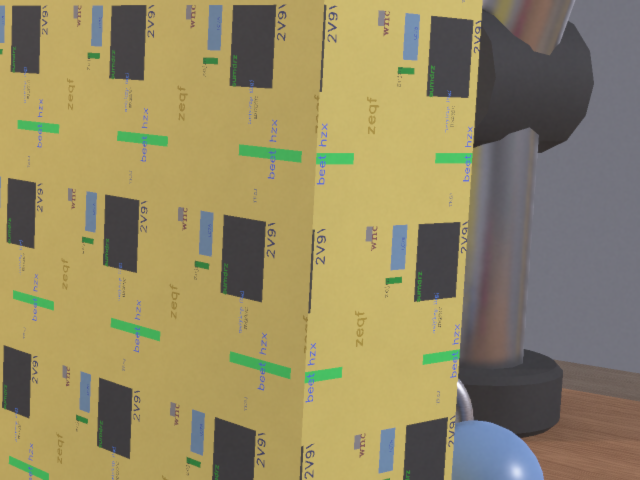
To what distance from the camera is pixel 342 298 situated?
32.7cm

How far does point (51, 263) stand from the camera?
39.9cm

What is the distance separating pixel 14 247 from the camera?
41.4 centimetres

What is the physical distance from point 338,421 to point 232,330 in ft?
0.115

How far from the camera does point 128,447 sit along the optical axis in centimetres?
37.5

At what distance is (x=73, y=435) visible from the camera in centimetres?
39.5

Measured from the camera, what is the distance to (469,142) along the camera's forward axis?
0.352 m

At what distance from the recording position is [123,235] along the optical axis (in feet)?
1.221

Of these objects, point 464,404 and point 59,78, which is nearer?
point 59,78

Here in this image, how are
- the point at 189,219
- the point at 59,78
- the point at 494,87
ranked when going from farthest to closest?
1. the point at 494,87
2. the point at 59,78
3. the point at 189,219

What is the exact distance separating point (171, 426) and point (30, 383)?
2.74 inches

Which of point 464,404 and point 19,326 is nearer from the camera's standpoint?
point 19,326

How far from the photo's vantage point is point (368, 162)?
327 millimetres

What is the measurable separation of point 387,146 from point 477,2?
4.7 centimetres

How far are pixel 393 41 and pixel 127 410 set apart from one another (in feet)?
0.414

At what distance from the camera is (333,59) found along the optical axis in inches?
12.42

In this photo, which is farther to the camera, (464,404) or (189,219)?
(464,404)

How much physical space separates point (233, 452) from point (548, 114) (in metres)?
0.457

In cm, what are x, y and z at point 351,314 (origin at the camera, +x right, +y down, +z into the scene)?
(0.8, 1.8, 33.0)

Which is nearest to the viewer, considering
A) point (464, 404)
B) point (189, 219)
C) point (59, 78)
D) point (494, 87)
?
point (189, 219)

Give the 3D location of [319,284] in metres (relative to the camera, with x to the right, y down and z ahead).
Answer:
(0.000, 0.010, 0.321)

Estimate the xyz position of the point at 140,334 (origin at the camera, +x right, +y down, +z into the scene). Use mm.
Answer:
(-48, 25, 369)

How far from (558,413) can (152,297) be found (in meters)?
0.458
